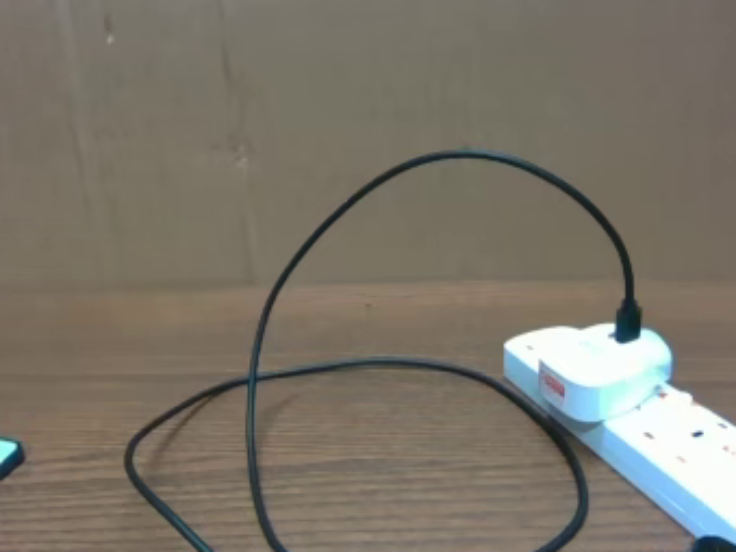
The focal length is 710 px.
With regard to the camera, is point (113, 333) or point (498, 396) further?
point (113, 333)

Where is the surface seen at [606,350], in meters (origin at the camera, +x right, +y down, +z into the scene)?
(0.132, 0.042, 0.393)

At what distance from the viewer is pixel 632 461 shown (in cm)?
36.8

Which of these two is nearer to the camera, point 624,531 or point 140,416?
point 624,531

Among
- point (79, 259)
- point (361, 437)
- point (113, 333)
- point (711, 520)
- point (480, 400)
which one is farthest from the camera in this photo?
point (79, 259)

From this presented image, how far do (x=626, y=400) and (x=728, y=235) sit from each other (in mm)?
281

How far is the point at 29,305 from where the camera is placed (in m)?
0.638

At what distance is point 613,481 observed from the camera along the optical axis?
0.374m

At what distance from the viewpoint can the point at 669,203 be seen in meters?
0.590

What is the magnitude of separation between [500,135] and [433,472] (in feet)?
1.000

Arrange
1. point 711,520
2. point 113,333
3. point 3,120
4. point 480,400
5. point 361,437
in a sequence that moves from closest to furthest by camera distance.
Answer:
point 711,520
point 361,437
point 480,400
point 113,333
point 3,120

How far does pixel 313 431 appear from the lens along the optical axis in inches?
16.97

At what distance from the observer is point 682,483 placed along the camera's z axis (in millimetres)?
338

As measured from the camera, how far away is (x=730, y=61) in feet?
1.799

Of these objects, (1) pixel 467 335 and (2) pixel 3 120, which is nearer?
(1) pixel 467 335

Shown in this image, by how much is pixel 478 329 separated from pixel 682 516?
0.751ft

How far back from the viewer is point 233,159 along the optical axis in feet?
2.012

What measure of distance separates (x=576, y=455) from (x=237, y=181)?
14.59 inches

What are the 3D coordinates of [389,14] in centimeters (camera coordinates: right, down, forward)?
(1.6, -20.3, 56.0)

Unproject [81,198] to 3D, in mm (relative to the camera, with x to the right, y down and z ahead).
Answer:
(-263, -70, 640)

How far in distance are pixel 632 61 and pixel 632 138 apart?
58mm

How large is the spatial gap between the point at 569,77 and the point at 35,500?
0.480 metres

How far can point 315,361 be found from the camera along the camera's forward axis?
512mm
